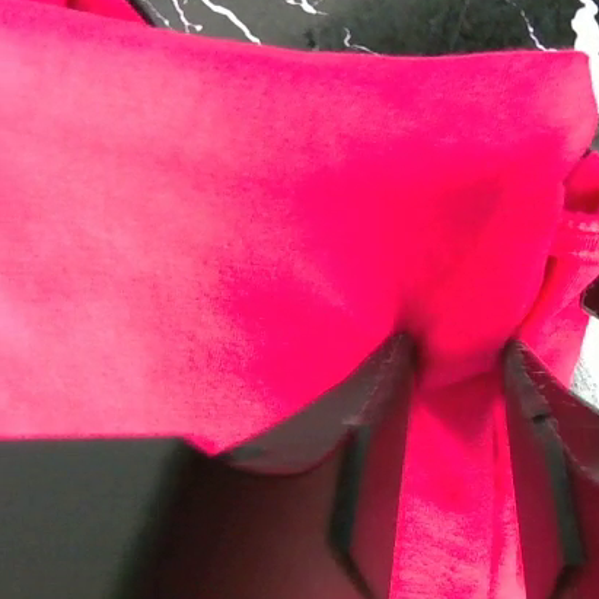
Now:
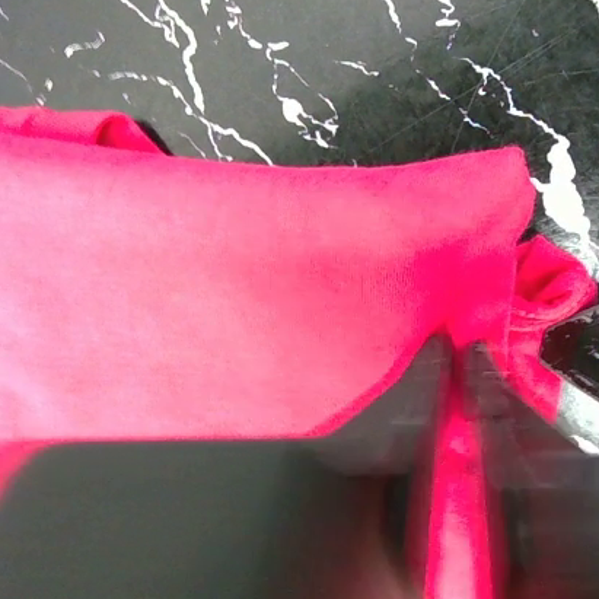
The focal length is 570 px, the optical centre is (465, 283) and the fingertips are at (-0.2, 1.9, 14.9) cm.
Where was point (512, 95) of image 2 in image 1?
out of view
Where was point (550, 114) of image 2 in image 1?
out of view
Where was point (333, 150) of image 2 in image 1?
[321, 17]
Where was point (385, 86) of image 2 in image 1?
out of view
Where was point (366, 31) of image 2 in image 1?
out of view
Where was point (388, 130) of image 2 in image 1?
out of view
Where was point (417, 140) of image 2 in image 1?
[420, 4]
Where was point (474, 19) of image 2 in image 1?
out of view
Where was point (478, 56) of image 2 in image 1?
out of view
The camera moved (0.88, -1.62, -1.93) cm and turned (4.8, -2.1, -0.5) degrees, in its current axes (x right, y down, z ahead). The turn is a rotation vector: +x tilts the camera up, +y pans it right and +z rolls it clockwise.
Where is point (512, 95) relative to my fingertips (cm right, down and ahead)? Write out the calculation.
Same point in image 1: out of view, so can't triangulate
Estimated depth ≈ 16.5 cm
Right of the camera = (x - centre x) · depth / focal length = (512 - 465) · 16.5 / 570 = 1.4 cm
Down from the camera = (y - centre y) · depth / focal length = (95 - 283) · 16.5 / 570 = -5.4 cm
From the fingertips = (right, down, depth) - fingertips = (1.4, -5.4, 16.5) - (-0.2, 1.9, 14.9) = (1.6, -7.3, 1.6) cm
Between the fingers? no
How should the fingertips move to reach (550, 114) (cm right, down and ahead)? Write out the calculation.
Same point in image 1: out of view, so can't triangulate
Estimated depth ≈ 16.5 cm
Right of the camera = (x - centre x) · depth / focal length = (550 - 465) · 16.5 / 570 = 2.5 cm
Down from the camera = (y - centre y) · depth / focal length = (114 - 283) · 16.5 / 570 = -4.9 cm
From the fingertips = (right, down, depth) - fingertips = (2.5, -4.9, 16.5) - (-0.2, 1.9, 14.9) = (2.7, -6.8, 1.6) cm
Between the fingers? no
